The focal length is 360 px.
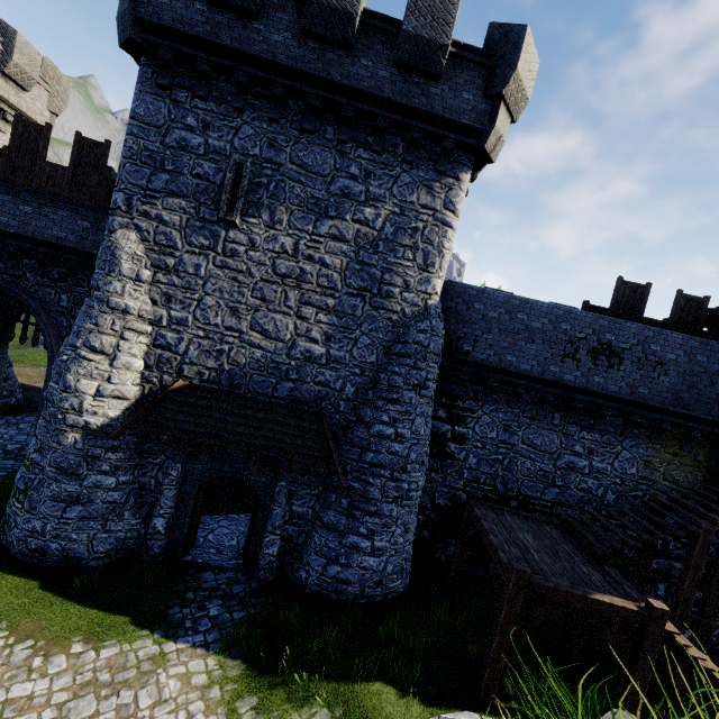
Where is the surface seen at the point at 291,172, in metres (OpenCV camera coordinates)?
(-1.96, -5.39, 10.36)

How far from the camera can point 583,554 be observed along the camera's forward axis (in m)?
9.80

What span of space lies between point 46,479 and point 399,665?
10.2 m

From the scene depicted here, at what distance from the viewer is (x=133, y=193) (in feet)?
32.8

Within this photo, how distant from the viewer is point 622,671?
10.1m

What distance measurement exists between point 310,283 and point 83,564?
32.4ft

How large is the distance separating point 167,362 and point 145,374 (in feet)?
2.38

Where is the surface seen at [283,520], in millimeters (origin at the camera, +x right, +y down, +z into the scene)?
(-2335, 4964, 11070)

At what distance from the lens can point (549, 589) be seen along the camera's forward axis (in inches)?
306

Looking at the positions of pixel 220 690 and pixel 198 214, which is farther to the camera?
pixel 198 214

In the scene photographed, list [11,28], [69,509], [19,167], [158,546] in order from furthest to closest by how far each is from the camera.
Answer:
[11,28] > [19,167] > [158,546] > [69,509]

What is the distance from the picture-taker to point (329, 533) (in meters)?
10.8

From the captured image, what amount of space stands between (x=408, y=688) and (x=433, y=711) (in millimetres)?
619

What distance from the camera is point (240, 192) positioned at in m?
10.2

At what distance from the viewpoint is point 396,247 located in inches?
425

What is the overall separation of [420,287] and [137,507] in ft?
35.1

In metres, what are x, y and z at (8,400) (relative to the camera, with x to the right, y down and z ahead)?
(-18.48, 2.16, 18.92)

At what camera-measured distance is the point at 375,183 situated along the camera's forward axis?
10.6 meters

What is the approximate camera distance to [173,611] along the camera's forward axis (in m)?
8.95

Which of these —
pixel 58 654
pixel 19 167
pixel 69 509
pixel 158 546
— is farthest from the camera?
pixel 19 167

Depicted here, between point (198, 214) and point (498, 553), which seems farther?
point (198, 214)

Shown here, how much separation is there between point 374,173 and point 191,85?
18.2ft

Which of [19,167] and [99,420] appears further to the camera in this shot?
[19,167]
